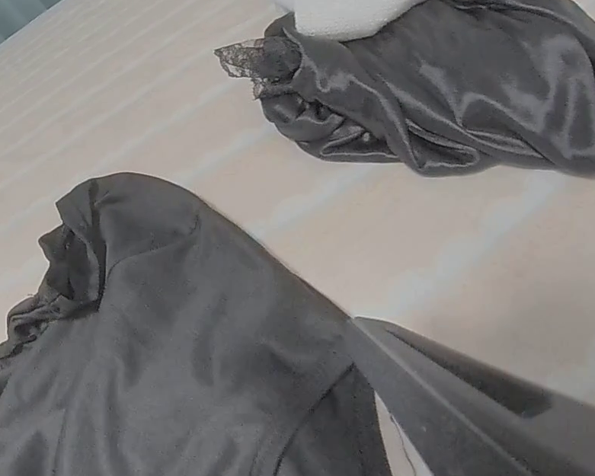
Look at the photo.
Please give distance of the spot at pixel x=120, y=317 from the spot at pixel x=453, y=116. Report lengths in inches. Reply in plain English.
I'd say 8.5in.
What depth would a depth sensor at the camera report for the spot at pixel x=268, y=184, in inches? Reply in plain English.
It's about 10.1in away.
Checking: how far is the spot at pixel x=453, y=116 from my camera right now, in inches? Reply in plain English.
Approximately 8.1in.
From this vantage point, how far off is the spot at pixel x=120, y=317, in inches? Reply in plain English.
Somewhere near 8.8in.
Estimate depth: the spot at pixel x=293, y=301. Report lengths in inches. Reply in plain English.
The depth is 8.0in.
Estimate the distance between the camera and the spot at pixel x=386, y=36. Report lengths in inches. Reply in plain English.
9.1in, roughly.
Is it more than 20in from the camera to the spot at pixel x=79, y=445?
No.
